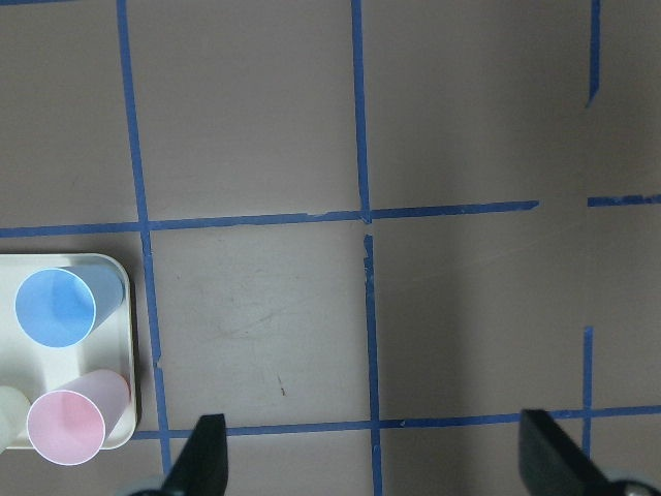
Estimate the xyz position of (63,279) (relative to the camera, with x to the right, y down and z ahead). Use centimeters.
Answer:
(-27.6, 3.0, 49.0)

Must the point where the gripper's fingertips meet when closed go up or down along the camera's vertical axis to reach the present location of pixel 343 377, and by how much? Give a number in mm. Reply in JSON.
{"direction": "down", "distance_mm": 86}

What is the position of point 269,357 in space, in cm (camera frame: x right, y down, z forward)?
(-7.2, 12.0, 53.7)

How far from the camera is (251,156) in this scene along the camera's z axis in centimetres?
50.8

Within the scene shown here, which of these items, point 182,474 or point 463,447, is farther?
point 463,447

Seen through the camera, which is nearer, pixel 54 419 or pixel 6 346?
pixel 54 419

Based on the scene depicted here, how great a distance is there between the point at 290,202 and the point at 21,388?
37.1cm

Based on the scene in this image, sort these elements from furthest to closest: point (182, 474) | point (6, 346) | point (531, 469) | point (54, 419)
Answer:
point (6, 346)
point (54, 419)
point (531, 469)
point (182, 474)

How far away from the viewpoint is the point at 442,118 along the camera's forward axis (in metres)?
0.50

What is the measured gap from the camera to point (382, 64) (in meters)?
0.50

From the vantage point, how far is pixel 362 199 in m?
0.51

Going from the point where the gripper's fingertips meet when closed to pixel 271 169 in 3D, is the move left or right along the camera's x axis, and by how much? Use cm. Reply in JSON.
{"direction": "left", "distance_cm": 7.9}

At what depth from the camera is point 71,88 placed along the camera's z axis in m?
0.50

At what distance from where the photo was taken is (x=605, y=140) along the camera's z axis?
50.5 cm

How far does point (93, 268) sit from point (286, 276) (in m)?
0.20

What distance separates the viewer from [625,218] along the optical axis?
1.693 feet

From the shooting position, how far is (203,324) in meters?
0.53

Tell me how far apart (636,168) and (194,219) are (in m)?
0.48

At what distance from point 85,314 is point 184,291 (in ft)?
0.34

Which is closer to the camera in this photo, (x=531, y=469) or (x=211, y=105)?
(x=531, y=469)

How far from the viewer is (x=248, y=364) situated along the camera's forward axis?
0.54 meters

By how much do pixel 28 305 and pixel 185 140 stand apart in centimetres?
22.1

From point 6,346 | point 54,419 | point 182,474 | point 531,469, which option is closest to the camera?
point 182,474

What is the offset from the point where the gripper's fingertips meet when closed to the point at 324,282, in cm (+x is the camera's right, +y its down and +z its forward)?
(-2.2, -2.2, 36.5)

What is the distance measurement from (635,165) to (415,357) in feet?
1.02

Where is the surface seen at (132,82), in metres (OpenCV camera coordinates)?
(-0.209, -0.175, 0.498)

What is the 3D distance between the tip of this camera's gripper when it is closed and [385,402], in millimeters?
403
